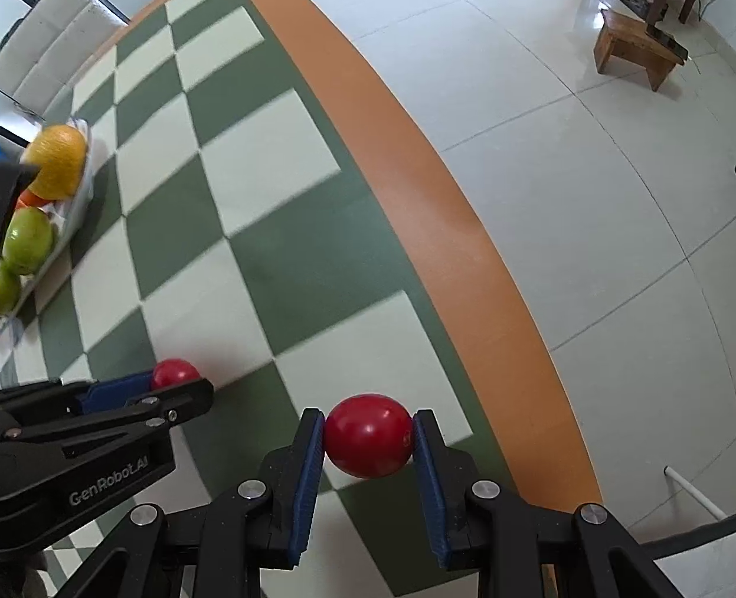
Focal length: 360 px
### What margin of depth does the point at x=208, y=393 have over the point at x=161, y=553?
11.2 cm

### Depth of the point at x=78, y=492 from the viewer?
6.0 cm

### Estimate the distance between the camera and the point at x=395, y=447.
11.4 cm

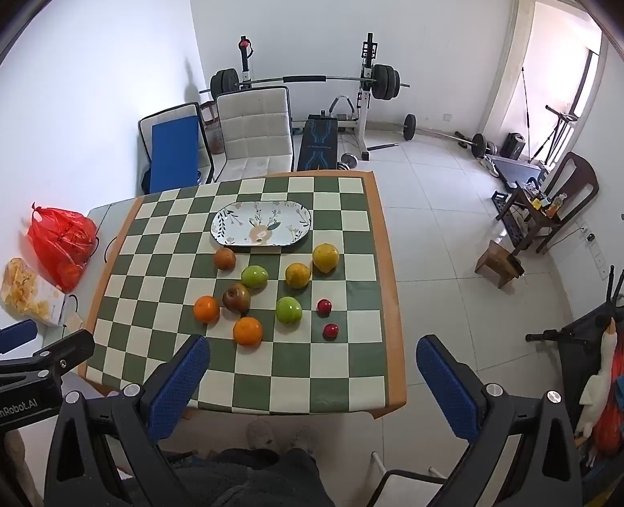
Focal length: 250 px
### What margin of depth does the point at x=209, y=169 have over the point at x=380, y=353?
87.6 cm

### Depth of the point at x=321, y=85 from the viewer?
198.2 cm

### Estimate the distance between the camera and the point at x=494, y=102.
180.3 cm

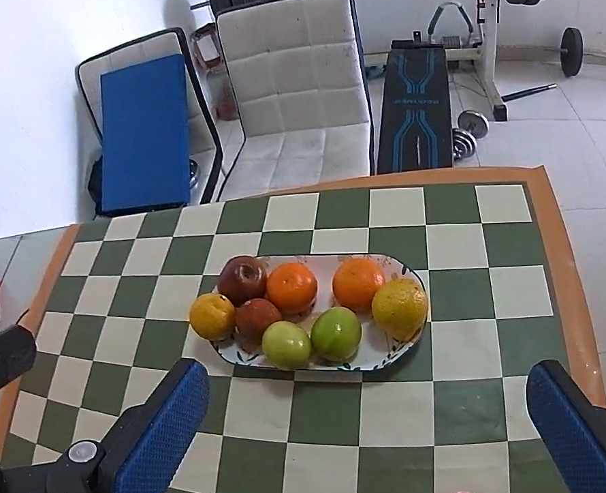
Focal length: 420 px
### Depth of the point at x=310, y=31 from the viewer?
107.2 cm

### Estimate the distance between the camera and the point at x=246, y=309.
48.8 cm

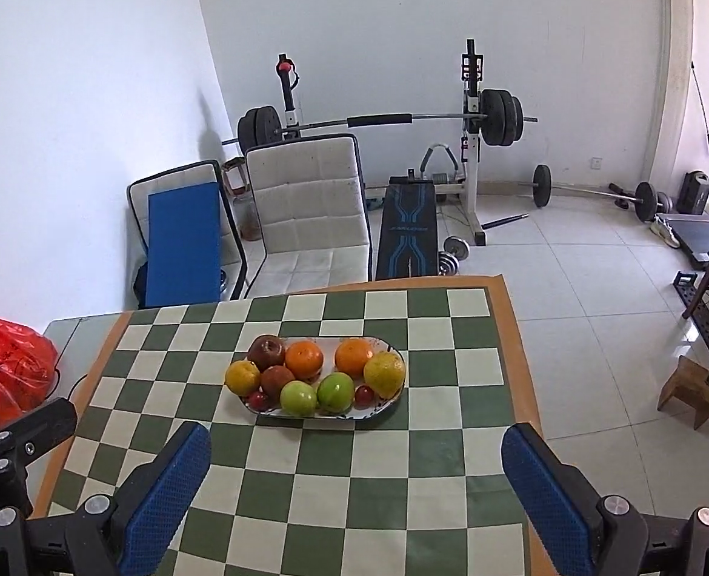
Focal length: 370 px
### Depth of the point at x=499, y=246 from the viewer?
204.9 cm

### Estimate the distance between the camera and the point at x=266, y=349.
59.0 cm

